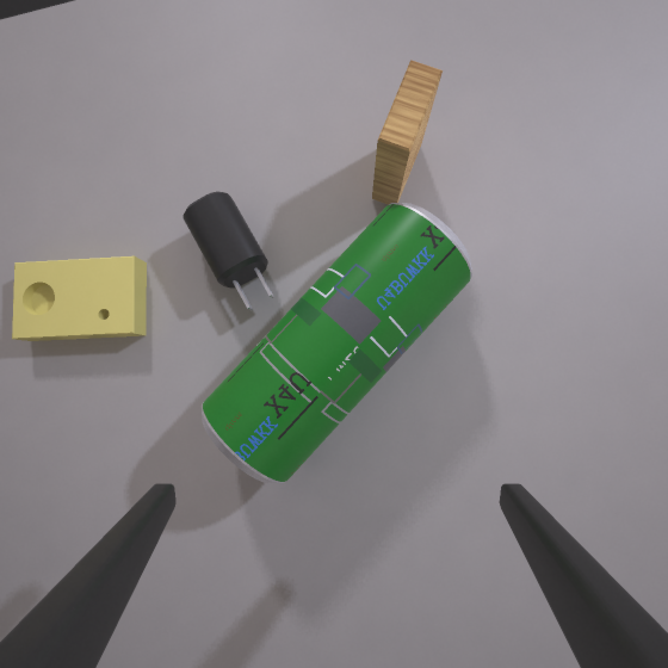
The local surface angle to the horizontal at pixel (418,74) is 0 degrees.
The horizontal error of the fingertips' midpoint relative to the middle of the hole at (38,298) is 0.18 m.
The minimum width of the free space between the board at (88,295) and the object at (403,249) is 0.06 m.
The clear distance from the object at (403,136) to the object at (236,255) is 0.07 m.
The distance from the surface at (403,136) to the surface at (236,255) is 0.09 m.
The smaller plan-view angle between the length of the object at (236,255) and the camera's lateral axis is 60 degrees.
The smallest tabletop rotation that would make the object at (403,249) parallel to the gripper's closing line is 47 degrees.
